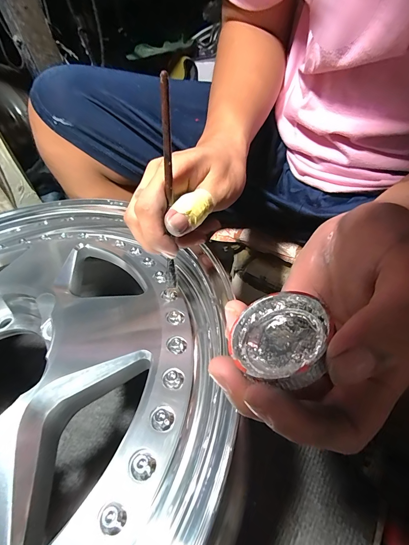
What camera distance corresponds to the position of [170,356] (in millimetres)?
226

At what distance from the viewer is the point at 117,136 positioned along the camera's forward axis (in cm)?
33.7

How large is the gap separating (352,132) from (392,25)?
0.334ft

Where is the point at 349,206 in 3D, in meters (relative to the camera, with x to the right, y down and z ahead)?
(0.172, -0.079, 0.335)

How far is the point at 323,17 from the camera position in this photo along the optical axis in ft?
0.764

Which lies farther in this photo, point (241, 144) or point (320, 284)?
point (241, 144)

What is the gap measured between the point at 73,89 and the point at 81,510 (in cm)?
38.0

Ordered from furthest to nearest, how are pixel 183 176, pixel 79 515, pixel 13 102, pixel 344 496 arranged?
1. pixel 13 102
2. pixel 344 496
3. pixel 183 176
4. pixel 79 515

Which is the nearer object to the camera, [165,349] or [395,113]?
[165,349]

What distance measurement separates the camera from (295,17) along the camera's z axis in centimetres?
35.4

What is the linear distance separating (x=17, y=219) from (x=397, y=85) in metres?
0.472

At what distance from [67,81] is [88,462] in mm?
436

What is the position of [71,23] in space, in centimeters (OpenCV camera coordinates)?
(-23.2, -43.4, 48.8)

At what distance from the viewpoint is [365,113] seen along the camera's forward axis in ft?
0.922

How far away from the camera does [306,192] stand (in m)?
0.378

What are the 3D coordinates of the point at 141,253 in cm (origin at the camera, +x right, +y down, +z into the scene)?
(-7.4, -2.3, 32.9)

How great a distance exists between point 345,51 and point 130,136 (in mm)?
234

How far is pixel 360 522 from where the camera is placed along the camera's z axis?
28.3 centimetres

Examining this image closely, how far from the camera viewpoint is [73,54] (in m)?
0.497

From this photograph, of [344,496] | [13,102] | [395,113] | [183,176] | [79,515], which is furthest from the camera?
[13,102]

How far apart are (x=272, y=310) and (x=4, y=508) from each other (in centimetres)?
19.1

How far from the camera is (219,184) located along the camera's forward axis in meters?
0.228

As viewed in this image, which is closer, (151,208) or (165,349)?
(151,208)
